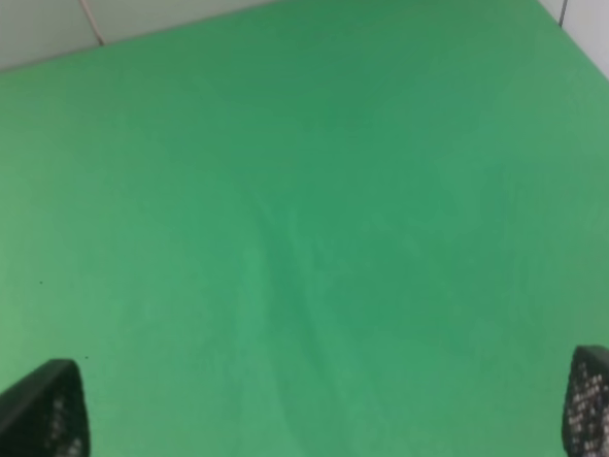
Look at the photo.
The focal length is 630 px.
does the surface at (120, 4) exceed 33 cm in distance from the camera
Return a boolean.
True

Distance of the surface at (304, 6) from camera < 100 cm? Return a boolean.
True

Is the surface at (390, 441) more distant from the camera than 20 cm? Return a boolean.
True

From where this photo was taken, how far away is the surface at (196, 89), in cm?
Approx. 56.9 cm

If I'm looking through this camera, how far away is the surface at (43, 325), in cm?
Approx. 42.6 cm

Would you say the surface at (489, 401) lies more than 90 cm from where the camera is? Return a boolean.
False

Estimate the distance from the camera to the surface at (491, 379). Give it in cm.
Approx. 36.4 cm

Q: distance between the surface at (489, 401) and the surface at (491, 379), in cm?
Approx. 1.4 cm

